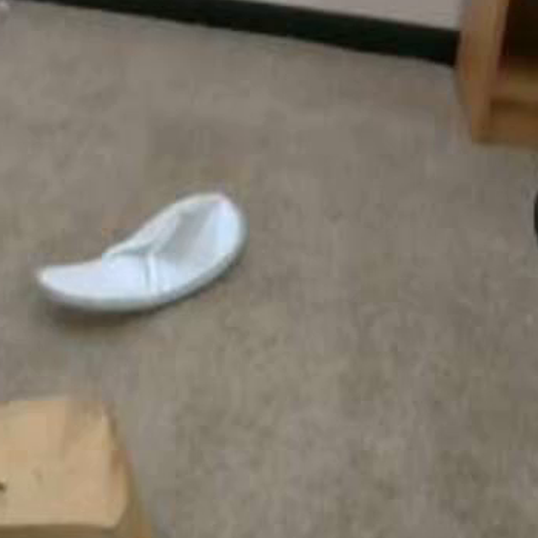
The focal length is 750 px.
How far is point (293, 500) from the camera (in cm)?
59.0
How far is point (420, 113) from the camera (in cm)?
122.4
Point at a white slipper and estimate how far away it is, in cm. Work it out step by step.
Pixel: (193, 241)
Opposite edges: (134, 235), (167, 303)
Span in pixels = sqrt((167 - 134)**2 + (303 - 235)**2) = 76 px
True span ~ 7.8 cm
Distance = focal length * true span / span in pixels = 750 * 7.8 / 76 = 77.0 cm
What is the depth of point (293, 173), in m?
1.034
